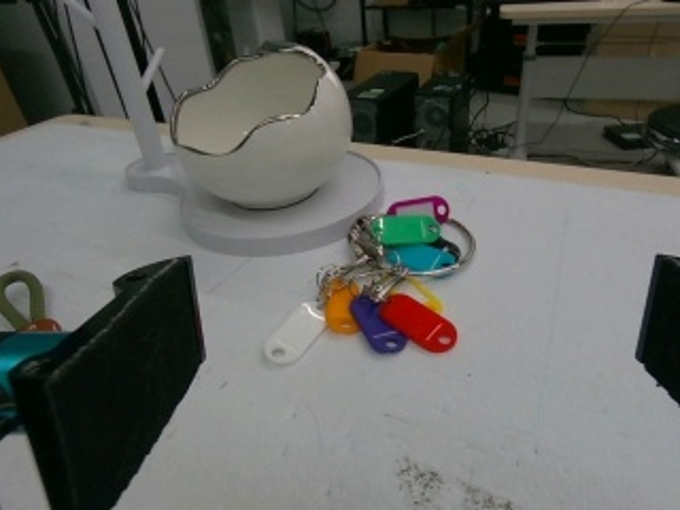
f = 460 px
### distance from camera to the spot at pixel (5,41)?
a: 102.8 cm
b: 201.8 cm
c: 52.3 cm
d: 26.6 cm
b

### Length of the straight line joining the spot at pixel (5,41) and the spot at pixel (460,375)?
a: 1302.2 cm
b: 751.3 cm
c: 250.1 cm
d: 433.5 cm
c

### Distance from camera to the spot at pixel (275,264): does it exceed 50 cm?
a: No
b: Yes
a

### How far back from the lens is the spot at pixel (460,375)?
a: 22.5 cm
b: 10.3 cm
a

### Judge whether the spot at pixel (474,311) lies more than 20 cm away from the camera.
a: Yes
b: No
a

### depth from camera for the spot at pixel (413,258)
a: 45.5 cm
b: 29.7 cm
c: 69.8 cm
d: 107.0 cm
b

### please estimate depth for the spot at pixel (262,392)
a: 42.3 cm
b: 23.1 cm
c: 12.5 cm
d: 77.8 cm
b

